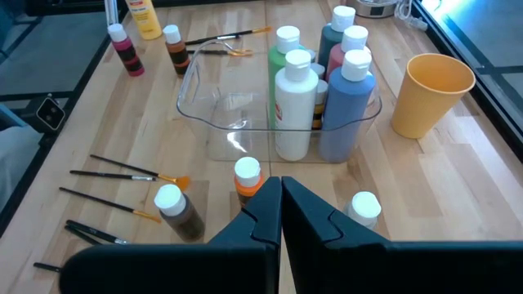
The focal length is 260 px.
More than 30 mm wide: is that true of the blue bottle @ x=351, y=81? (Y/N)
Y.
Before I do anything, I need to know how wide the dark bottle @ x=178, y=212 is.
Close to 30 mm.
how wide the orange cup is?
That'd be about 76 mm.
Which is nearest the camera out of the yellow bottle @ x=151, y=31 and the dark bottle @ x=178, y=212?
The dark bottle, I think.
